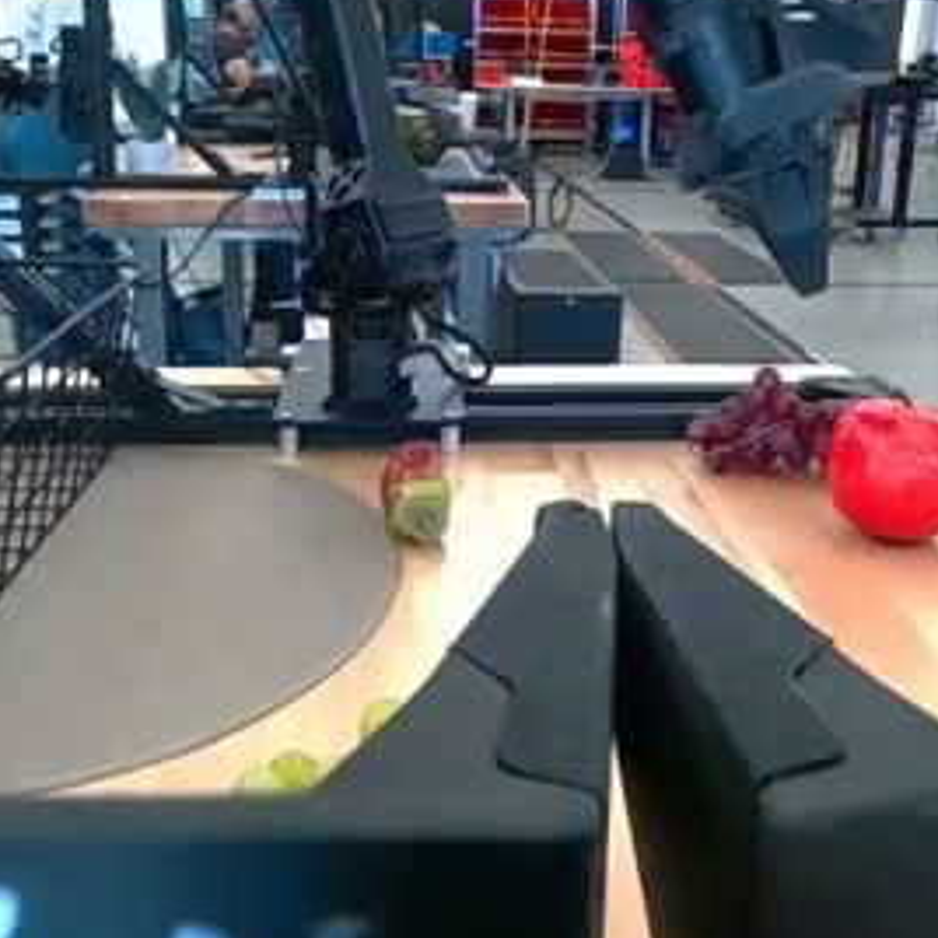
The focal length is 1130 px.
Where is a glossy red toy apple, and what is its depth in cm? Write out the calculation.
Pixel: (904, 453)
Opposite edges: (887, 541), (915, 408)
Apparent size = sqrt((915 - 887)**2 + (541 - 408)**2) = 136 px
Physical size ~ 7.4 cm
Depth = focal length * physical size / apparent size = 1130 * 7.4 / 136 = 61.5 cm
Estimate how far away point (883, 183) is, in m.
6.429
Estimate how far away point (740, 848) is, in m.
0.064
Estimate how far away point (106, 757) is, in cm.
42.0
